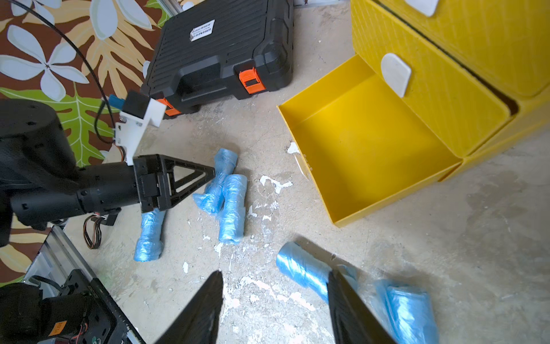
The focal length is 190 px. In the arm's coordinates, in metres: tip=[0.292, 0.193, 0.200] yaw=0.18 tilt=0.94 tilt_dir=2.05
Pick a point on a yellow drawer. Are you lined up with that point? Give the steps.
Yellow drawer: pixel (493, 33)
Spot straight below the gripper: (328, 271)
Offset right in the picture: about 0.129 m
Offset up in the picture: about 0.120 m
Picture right, in the arm's axes = (cos(yaw), sin(yaw)) = (cos(0.18), sin(0.18)) = (0.984, 0.179)
Picture up, in the arm's axes = (-sin(yaw), cos(yaw)) = (-0.179, 0.984)
Move = offset right * picture right + offset up * picture up = 0.129 * (0.984, 0.179) + 0.120 * (-0.179, 0.984) = (0.105, 0.141) m
Goal = tip + move = (0.292, 0.193) + (0.105, 0.141) = (0.397, 0.334) m
Length of the move = sqrt(0.105^2 + 0.141^2) = 0.176 m
Lined up (within 0.02 m)? 0.176 >= 0.02, so no
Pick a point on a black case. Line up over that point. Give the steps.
Black case: pixel (193, 70)
Spot straight below the gripper: (328, 271)
Offset right in the picture: about -0.231 m
Offset up in the picture: about 0.356 m
Picture right, in the arm's axes = (cos(yaw), sin(yaw)) = (cos(0.18), sin(0.18)) = (0.984, 0.179)
Picture up, in the arm's axes = (-sin(yaw), cos(yaw)) = (-0.179, 0.984)
Move = offset right * picture right + offset up * picture up = -0.231 * (0.984, 0.179) + 0.356 * (-0.179, 0.984) = (-0.291, 0.309) m
Goal = tip + move = (0.292, 0.193) + (-0.291, 0.309) = (0.001, 0.502) m
Length of the move = sqrt((-0.291)^2 + 0.309^2) = 0.424 m
Lined up already (within 0.02 m)? 0.424 >= 0.02, so no
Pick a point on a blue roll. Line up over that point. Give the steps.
Blue roll: pixel (209, 201)
Spot straight below the gripper: (328, 271)
Offset right in the picture: about -0.183 m
Offset up in the picture: about 0.098 m
Picture right, in the arm's axes = (cos(yaw), sin(yaw)) = (cos(0.18), sin(0.18)) = (0.984, 0.179)
Picture up, in the arm's axes = (-sin(yaw), cos(yaw)) = (-0.179, 0.984)
Move = offset right * picture right + offset up * picture up = -0.183 * (0.984, 0.179) + 0.098 * (-0.179, 0.984) = (-0.198, 0.064) m
Goal = tip + move = (0.292, 0.193) + (-0.198, 0.064) = (0.094, 0.257) m
Length of the move = sqrt((-0.198)^2 + 0.064^2) = 0.208 m
Lined up already (within 0.02 m)? 0.208 >= 0.02, so no
